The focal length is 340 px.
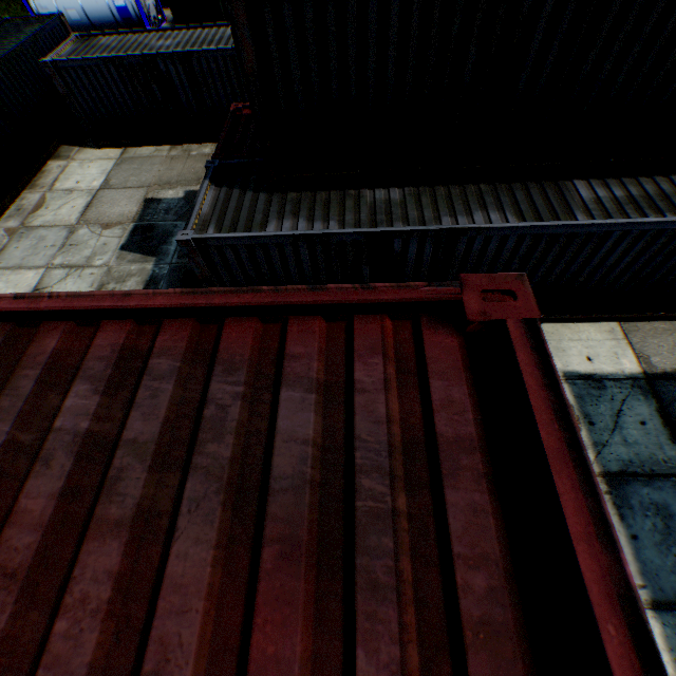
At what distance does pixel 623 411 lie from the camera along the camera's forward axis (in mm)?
7074

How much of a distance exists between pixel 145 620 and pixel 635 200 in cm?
871

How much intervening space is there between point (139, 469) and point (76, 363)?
65 cm

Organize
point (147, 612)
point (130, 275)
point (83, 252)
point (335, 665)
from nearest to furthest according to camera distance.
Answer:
1. point (335, 665)
2. point (147, 612)
3. point (130, 275)
4. point (83, 252)

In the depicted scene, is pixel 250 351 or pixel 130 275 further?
pixel 130 275

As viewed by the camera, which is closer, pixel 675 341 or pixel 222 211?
pixel 222 211

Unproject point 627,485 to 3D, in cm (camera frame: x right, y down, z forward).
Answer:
(544, 276, 634)

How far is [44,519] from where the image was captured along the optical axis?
1.16 metres

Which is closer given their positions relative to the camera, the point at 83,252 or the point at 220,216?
the point at 220,216

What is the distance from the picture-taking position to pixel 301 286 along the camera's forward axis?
4.94 ft

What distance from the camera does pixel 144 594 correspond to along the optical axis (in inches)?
41.3

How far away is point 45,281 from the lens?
33.4ft

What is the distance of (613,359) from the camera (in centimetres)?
771

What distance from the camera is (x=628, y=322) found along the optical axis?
26.9ft

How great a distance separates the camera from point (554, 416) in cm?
113

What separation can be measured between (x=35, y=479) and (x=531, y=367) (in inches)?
73.2

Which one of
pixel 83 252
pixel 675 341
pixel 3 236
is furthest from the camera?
pixel 3 236

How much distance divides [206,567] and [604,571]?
44.9 inches

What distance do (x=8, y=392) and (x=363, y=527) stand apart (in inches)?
61.8

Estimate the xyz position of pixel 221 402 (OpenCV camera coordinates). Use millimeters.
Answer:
(-467, 260, 1352)

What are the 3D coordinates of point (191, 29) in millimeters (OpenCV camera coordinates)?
(-5512, -11640, 12734)

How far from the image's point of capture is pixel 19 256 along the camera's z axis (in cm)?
1088

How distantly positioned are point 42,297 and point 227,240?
200 inches
